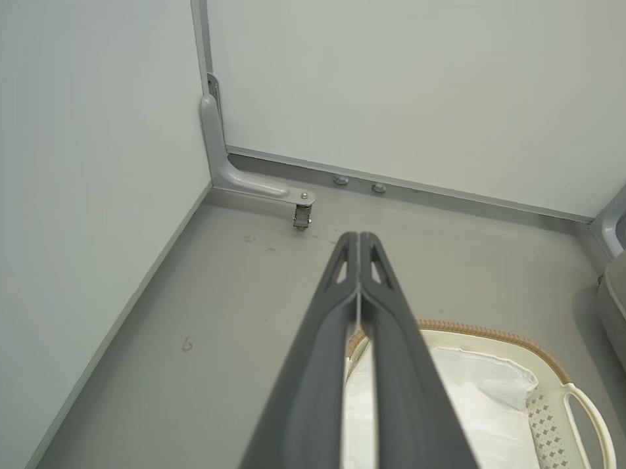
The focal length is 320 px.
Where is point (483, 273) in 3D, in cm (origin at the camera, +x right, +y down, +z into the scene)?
(37.5, 8.6, 66.6)

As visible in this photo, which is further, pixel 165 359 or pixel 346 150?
pixel 346 150

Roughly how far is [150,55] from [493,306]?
0.70 meters

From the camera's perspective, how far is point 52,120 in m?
0.29

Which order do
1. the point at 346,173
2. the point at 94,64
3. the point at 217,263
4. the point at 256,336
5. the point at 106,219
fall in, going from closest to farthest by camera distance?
the point at 94,64
the point at 106,219
the point at 256,336
the point at 217,263
the point at 346,173

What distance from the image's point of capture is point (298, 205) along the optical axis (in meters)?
0.67

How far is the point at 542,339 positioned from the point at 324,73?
2.170 feet

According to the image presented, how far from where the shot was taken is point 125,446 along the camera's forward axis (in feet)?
1.39

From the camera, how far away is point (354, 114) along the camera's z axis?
0.65 metres

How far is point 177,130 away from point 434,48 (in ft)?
1.49

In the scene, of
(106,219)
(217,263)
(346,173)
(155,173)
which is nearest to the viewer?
(106,219)

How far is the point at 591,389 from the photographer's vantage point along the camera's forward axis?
1.653 ft

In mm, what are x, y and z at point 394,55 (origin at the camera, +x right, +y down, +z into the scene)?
(148, -326, 553)

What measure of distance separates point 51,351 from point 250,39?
54.9 cm

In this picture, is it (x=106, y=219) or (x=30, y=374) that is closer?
(x=30, y=374)

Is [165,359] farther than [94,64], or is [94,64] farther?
[165,359]

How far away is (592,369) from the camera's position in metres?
0.53

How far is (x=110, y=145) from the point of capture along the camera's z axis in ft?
1.20

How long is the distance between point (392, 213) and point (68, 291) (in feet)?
2.05

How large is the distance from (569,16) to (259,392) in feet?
2.54

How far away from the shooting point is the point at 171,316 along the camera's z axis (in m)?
0.55

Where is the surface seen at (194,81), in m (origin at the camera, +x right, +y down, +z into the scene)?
(-0.183, -0.238, 0.507)

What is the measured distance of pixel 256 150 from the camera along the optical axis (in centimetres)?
74.8
